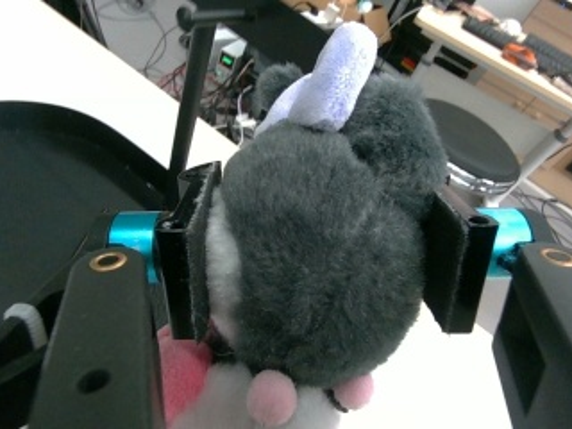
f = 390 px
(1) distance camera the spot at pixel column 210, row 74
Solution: around 166 cm
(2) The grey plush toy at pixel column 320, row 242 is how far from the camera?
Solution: around 9 cm
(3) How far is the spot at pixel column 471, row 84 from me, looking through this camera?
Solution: around 166 cm
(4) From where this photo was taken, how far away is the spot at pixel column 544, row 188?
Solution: around 230 cm
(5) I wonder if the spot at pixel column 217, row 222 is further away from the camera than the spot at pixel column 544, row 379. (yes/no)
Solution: yes
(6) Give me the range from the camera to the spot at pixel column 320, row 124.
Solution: around 10 cm
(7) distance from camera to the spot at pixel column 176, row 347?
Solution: around 10 cm
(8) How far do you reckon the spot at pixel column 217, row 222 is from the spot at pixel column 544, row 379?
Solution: around 7 cm
